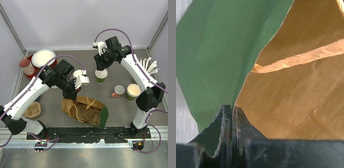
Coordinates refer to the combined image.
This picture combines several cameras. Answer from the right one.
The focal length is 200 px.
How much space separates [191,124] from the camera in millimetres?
385

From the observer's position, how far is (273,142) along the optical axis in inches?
1.38

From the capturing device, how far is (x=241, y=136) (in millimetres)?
87

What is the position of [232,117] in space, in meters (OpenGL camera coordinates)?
(-0.016, -0.019, -0.115)

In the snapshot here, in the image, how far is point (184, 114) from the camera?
1.232ft

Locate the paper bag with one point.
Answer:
(317,79)

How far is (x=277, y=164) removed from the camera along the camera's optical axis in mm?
32

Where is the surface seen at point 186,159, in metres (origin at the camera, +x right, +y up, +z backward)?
(-0.012, -0.012, -0.031)

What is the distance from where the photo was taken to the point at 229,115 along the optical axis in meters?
0.12

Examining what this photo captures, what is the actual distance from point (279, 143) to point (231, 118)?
0.08 metres

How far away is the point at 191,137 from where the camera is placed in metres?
0.39

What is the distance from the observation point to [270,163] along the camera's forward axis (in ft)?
0.11
